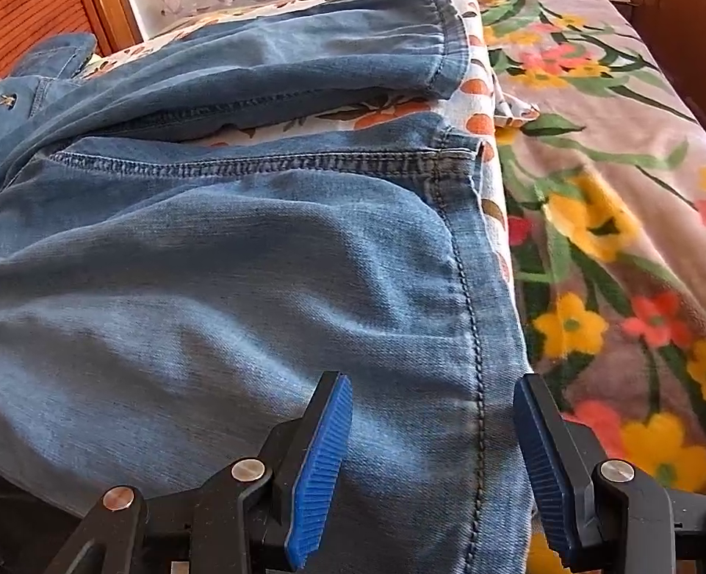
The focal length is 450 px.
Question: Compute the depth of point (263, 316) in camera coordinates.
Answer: 15.3 cm or so.

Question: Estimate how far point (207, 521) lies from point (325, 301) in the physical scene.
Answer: Somewhere around 9.0 cm.

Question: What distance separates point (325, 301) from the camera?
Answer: 14.9 cm.

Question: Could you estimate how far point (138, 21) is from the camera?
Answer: Estimated at 193.5 cm.

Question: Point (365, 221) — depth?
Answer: Close to 15.2 cm.

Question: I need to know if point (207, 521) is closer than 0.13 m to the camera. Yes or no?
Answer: Yes.

